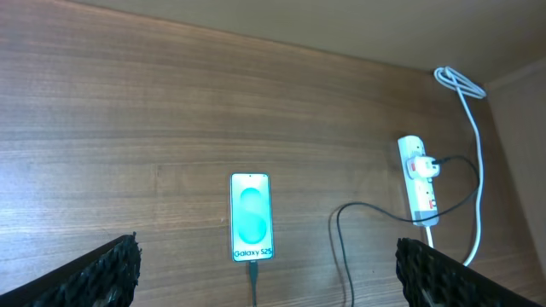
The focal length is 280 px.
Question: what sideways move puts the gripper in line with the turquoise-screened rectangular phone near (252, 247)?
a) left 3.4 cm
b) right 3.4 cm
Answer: a) left 3.4 cm

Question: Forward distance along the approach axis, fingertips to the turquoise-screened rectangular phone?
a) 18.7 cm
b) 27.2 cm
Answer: b) 27.2 cm

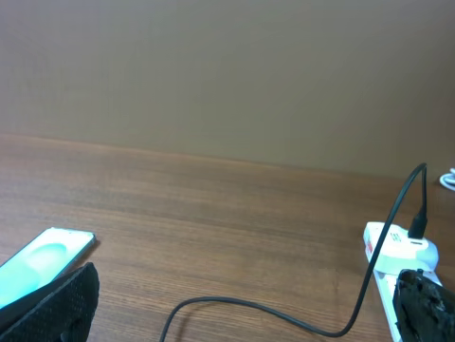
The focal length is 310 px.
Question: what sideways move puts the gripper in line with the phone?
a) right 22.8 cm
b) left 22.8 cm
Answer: b) left 22.8 cm

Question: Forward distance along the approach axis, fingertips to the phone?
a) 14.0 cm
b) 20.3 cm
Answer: b) 20.3 cm

